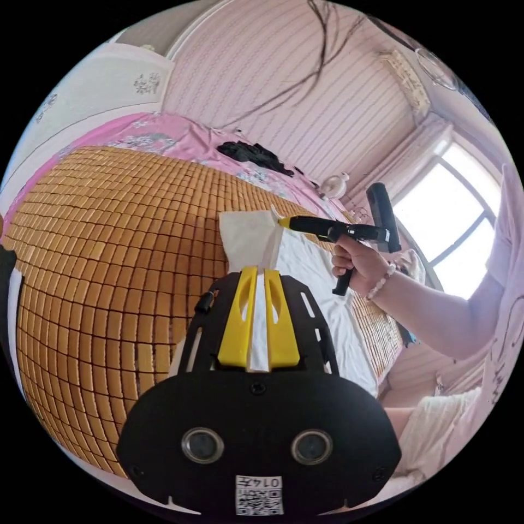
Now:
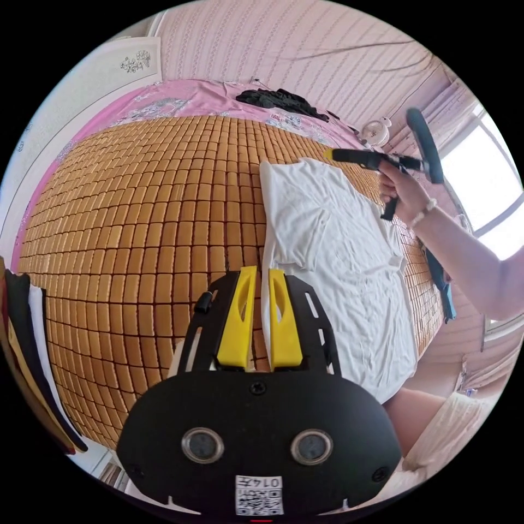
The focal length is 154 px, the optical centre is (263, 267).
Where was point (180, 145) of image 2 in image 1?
[163, 185]
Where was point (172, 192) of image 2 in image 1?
[151, 225]
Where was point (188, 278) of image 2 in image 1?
[155, 296]
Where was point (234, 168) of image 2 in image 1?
[204, 213]
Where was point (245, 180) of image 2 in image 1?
[211, 225]
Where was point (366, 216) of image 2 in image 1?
[314, 260]
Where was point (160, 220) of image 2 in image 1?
[138, 246]
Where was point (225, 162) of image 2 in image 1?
[197, 208]
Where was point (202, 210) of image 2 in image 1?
[172, 244]
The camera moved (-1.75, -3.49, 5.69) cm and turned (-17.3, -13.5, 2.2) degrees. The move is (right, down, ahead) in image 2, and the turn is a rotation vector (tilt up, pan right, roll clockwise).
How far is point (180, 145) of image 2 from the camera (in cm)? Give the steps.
Match in image 1: (163, 185)
Lens distortion: too large to triangulate
Depth ≈ 28.4 cm
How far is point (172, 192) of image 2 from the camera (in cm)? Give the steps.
Match in image 1: (151, 225)
Lens distortion: too large to triangulate
Depth ≈ 23.9 cm
